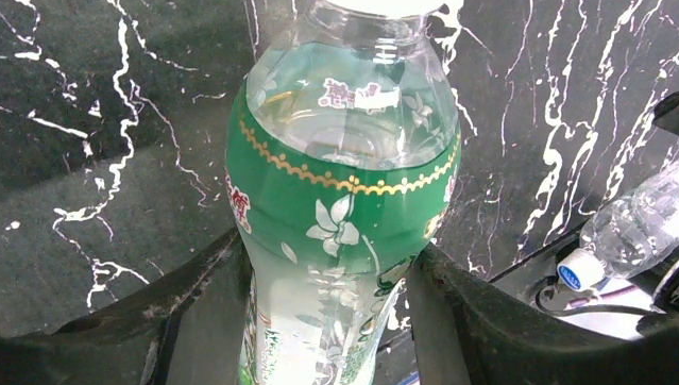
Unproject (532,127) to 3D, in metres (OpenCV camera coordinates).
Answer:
(0.130, -0.044, 0.308)

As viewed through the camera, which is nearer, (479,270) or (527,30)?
(527,30)

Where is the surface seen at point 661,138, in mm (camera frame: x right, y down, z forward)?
(304, -51, 432)

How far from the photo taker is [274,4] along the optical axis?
17.2 cm

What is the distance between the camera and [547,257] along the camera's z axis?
1.423 feet

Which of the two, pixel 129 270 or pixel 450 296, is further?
pixel 129 270

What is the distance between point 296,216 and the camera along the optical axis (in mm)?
100

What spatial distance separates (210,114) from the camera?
18.1cm

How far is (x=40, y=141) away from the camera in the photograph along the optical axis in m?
0.153

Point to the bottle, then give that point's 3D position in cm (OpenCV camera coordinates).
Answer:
(343, 197), at (0.1, 0.1, 9.6)

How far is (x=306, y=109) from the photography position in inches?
3.68

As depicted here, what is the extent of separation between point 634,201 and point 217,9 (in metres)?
0.433

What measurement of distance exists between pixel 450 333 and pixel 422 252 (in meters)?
0.034

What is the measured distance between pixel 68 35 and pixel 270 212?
3.86 inches

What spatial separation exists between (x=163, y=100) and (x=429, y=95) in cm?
11.0

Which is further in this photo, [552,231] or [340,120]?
[552,231]

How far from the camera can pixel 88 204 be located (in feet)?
0.571

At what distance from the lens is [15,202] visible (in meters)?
0.159
